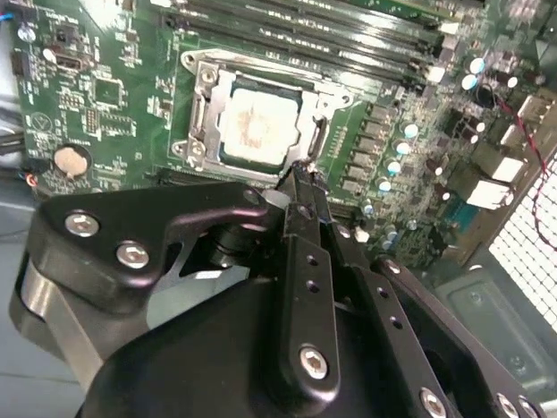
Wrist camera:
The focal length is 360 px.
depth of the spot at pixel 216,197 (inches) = 4.0
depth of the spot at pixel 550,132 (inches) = 7.9
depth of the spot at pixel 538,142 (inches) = 8.2
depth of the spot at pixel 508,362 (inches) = 7.1
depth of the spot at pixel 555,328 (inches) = 7.1
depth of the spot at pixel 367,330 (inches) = 3.2
